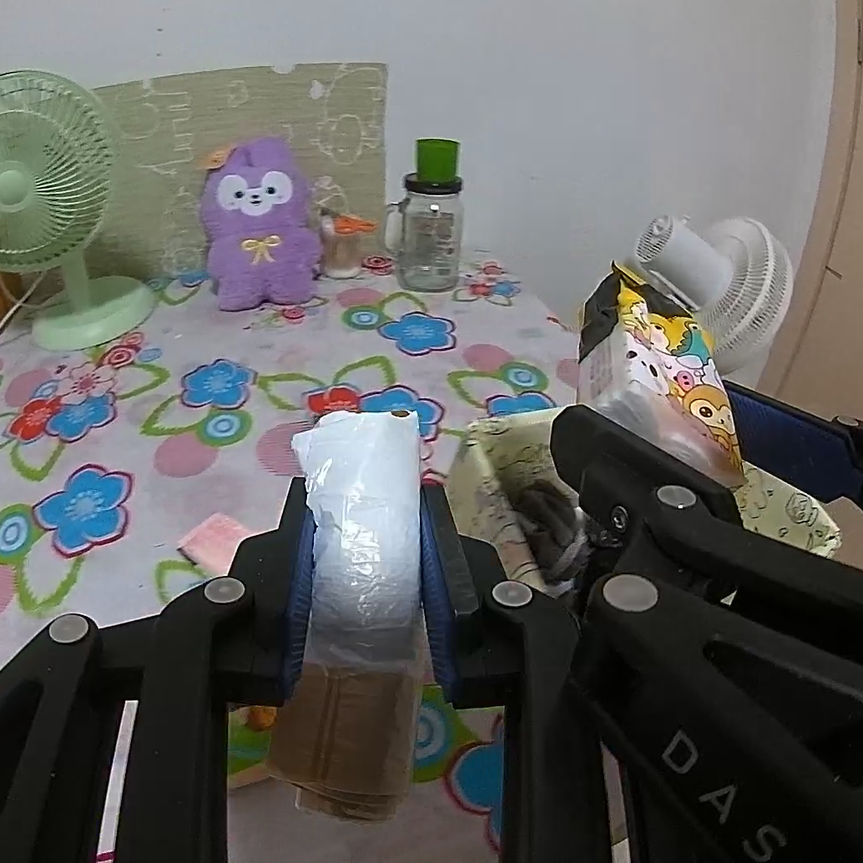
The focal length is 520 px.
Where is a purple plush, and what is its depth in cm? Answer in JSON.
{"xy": [261, 229], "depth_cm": 57.4}
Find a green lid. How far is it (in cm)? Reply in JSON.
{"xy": [437, 161], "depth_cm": 55.7}
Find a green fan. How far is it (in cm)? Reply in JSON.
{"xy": [32, 196], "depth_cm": 39.6}
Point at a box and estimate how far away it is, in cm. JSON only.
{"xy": [553, 522], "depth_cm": 26.5}
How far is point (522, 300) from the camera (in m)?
0.617
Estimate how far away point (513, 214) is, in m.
0.755
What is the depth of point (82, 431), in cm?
41.2
